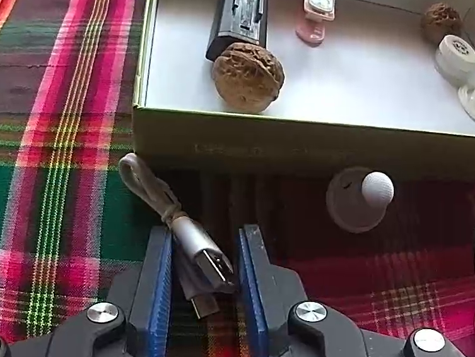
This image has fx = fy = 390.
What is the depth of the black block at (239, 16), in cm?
19.5
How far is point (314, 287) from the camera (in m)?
0.129
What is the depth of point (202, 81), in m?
0.179
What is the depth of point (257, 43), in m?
0.172
